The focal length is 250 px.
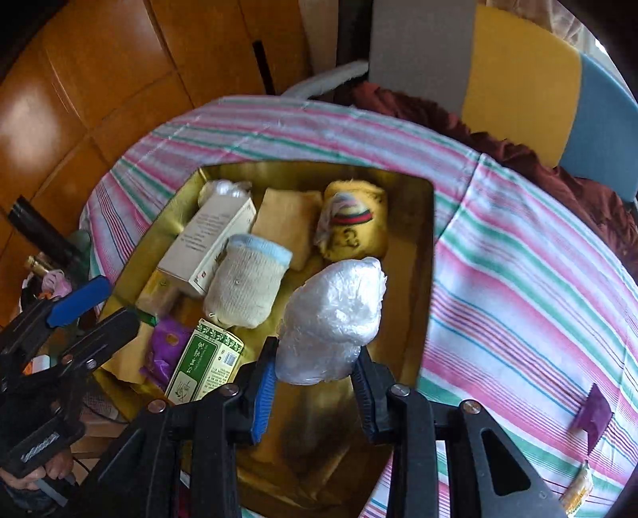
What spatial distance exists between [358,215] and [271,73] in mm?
1143

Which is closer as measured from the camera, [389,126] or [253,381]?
[253,381]

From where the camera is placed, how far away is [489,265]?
0.197 metres

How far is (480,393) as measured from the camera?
0.144 meters

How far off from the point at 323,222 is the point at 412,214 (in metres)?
0.095

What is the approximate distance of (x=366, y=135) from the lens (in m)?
0.322

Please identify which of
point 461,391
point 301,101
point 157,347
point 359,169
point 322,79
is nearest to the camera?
point 461,391

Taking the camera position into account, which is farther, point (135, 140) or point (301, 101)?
point (135, 140)

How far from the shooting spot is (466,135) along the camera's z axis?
310 millimetres

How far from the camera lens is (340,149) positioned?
1.021 feet

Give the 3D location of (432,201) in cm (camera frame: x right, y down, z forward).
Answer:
(9.8, -6.3, 17.8)

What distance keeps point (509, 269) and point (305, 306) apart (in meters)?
0.219

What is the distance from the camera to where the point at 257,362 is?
0.097 metres

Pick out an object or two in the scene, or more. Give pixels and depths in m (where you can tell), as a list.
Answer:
- green box (205, 365): 0.155 m
- small wrapper (576, 488)
- rolled cream sock (247, 285): 0.172 m
- white box (205, 239): 0.193 m
- yellow sock ball (355, 223): 0.181 m
- purple packet (594, 416)

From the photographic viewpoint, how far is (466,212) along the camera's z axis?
0.751ft

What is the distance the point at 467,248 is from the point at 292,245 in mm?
172

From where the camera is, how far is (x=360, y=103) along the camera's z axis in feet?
1.287

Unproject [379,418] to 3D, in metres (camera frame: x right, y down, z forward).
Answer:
(0.021, 0.046, 0.068)
